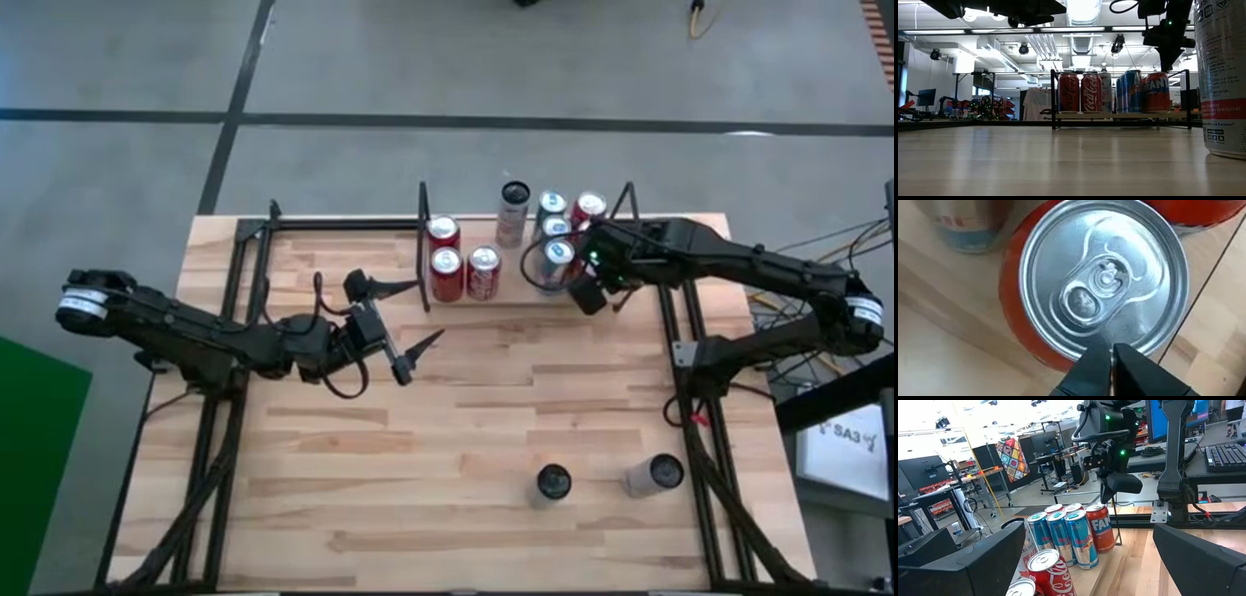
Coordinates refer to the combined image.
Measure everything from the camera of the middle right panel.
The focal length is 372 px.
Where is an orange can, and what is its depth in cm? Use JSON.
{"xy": [1104, 291], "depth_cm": 11.7}
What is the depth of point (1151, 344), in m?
0.12
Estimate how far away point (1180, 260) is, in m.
0.12
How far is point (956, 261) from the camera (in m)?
0.22
